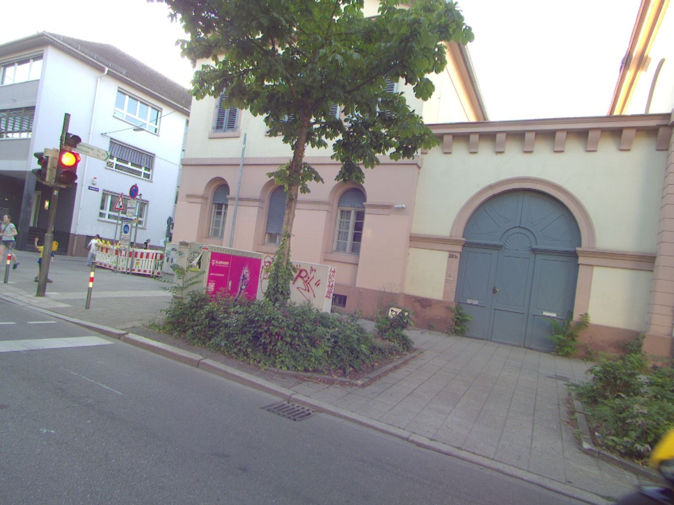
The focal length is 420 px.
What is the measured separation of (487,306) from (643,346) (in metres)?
3.31

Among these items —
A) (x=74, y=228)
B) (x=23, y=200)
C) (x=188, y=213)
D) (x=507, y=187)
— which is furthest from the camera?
(x=74, y=228)

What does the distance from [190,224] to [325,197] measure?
5821 mm

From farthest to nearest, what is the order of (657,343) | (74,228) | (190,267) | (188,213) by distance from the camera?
(74,228), (188,213), (657,343), (190,267)

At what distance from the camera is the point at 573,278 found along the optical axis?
10445 millimetres

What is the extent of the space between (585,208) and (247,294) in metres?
8.17

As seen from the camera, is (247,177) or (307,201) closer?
(307,201)

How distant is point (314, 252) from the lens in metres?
12.9

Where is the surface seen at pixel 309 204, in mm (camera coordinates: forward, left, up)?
(13126, 873, 1467)

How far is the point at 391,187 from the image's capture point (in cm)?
1203

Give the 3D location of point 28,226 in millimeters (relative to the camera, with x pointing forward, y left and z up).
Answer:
(20792, 16099, 1306)

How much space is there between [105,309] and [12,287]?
3.04 metres

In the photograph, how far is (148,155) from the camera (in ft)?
88.3

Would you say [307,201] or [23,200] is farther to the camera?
[23,200]

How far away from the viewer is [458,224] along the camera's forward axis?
37.9ft

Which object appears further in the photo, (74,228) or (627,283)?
(74,228)

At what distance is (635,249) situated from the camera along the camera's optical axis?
9787 mm

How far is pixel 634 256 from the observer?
9708 millimetres

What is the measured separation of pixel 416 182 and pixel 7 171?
74.1ft

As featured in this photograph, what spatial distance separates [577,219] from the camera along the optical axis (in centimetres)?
1034

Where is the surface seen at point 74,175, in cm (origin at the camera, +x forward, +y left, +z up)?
(889, 579, 163)

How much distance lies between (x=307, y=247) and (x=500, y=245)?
5.56 metres

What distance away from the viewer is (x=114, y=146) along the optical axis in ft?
81.7
